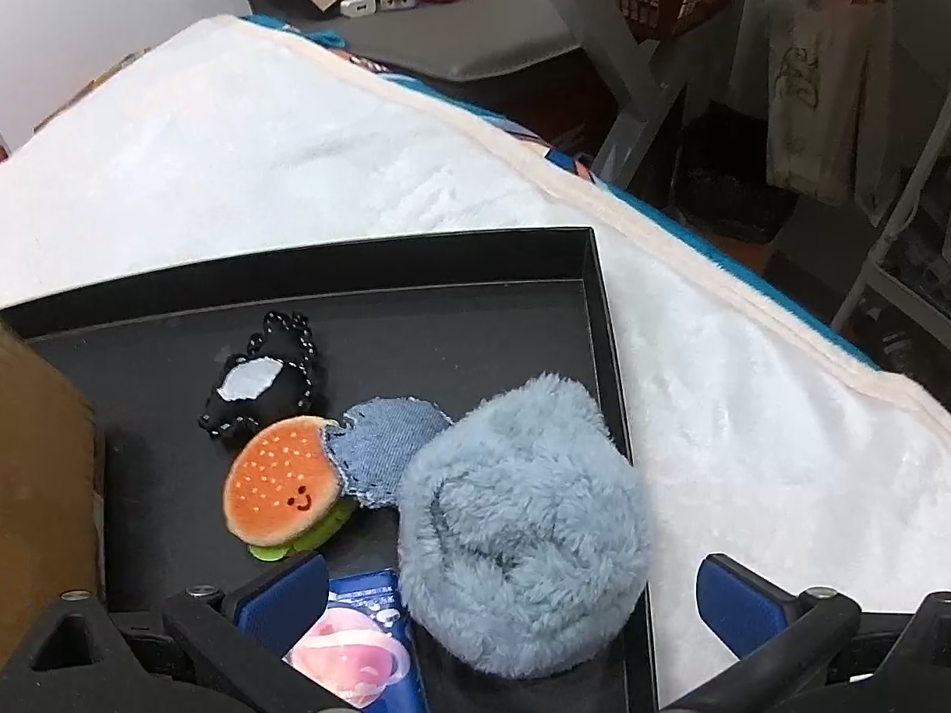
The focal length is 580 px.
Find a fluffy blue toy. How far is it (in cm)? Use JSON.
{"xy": [527, 526], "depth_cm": 16.0}
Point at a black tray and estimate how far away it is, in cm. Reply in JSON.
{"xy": [596, 308], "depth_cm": 25.3}
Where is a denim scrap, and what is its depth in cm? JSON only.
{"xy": [383, 452], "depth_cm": 20.8}
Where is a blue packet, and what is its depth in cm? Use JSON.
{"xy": [371, 651], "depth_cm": 18.3}
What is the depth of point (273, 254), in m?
0.262
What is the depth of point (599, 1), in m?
0.416
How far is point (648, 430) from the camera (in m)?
0.240
